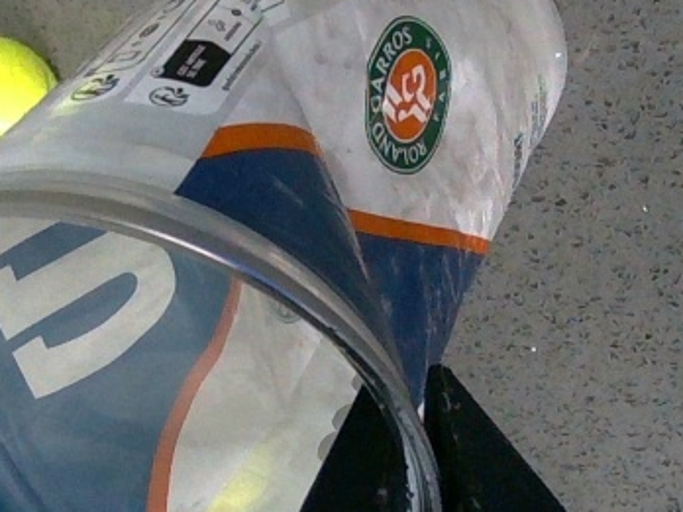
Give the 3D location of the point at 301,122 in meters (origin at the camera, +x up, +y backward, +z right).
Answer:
(0.018, -0.103, -0.005)

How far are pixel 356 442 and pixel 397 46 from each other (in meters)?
0.078

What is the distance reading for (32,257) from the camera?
0.117 metres

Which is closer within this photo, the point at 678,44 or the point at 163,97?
the point at 163,97

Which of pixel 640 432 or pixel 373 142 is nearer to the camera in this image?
pixel 373 142

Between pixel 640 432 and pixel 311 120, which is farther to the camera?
pixel 640 432

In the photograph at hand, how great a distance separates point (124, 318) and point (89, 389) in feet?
0.042

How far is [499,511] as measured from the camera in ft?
0.240

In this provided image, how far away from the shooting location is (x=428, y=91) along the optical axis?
14.1cm

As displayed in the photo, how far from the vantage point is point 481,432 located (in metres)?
0.083

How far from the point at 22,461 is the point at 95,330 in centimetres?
2.2

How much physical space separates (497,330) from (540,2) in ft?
0.437

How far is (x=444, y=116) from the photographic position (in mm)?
144

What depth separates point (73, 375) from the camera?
122 mm

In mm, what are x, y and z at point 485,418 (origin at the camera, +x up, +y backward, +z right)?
(-18, -86, 16)

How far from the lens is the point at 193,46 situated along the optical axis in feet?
0.336

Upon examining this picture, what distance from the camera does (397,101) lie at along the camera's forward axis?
0.430 ft

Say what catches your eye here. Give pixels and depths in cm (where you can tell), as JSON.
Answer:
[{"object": "tennis can", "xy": [295, 201]}, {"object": "red-green logo", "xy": [409, 93], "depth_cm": 13.5}]
